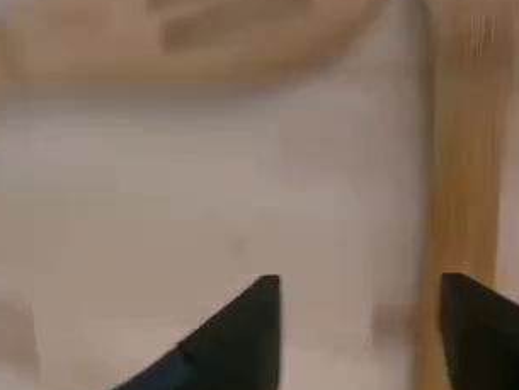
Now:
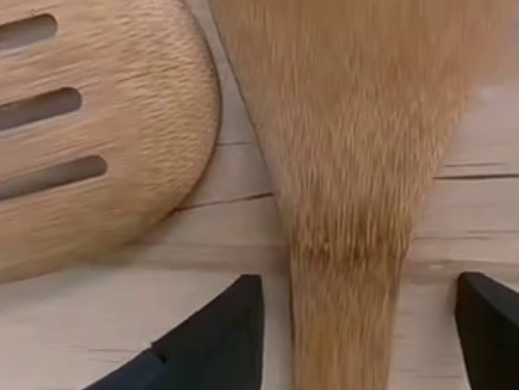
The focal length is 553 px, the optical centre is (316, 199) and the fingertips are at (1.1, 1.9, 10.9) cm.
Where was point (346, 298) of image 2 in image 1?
[475, 93]
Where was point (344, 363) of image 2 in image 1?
[472, 149]
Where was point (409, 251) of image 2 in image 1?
out of view
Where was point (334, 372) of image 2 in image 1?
[464, 155]
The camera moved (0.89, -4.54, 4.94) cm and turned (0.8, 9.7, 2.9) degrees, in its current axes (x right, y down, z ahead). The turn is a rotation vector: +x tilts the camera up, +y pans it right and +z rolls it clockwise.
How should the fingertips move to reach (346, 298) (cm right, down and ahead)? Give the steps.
In image 1: (475, 93)
Lens distortion: small
Without the rotation = (475, 93) rotated by (-0.8, -9.7, -2.9) degrees = (372, 99)
Parallax in y = 99 − 298 = -199 px
Pixels from centre = 99 − 199 = -100 px
Depth = (focal length × move down − pixels from centre × move ahead) ÷ parallax = (553 × (-4.54) − (-100) × 4.94) ÷ (-199) = (-2510.62 − (-494)) ÷ (-199) = -2016.62 ÷ (-199) = 10.1 cm
Right of the camera = (x − centre x) × depth ÷ focal length = (346 − 316) × 10.1 ÷ 553 = 0.5 cm
Down from the camera = (y − centre y) × depth ÷ focal length = (298 − 199) × 10.1 ÷ 553 = 1.8 cm
From the fingertips = (right, down, depth) − fingertips = (0.5, 1.8, 10.1) − (1.1, 1.9, 10.9) = (-0.6, -0.1, -0.8) cm
Would the fingertips close on that exact spot? yes
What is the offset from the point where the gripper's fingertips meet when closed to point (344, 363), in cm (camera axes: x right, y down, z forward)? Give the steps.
In image 1: (472, 149)
Lens distortion: small
Without the rotation = (472, 149) rotated by (-0.8, -9.7, -2.9) degrees = (372, 153)
Parallax in y = 153 − 363 = -210 px
Pixels from centre = 153 − 199 = -46 px
Depth = (focal length × move down − pixels from centre × move ahead) ÷ parallax = (553 × (-4.54) − (-46) × 4.94) ÷ (-210) = (-2510.62 − (-227.24)) ÷ (-210) = -2283.38 ÷ (-210) = 10.9 cm
Right of the camera = (x − centre x) × depth ÷ focal length = (344 − 316) × 10.9 ÷ 553 = 0.6 cm
Down from the camera = (y − centre y) × depth ÷ focal length = (363 − 199) × 10.9 ÷ 553 = 3.2 cm
From the fingertips = (right, down, depth) − fingertips = (0.6, 3.2, 10.9) − (1.1, 1.9, 10.9) = (-0.5, 1.3, 0.0) cm
Would the fingertips close on that exact spot? maybe
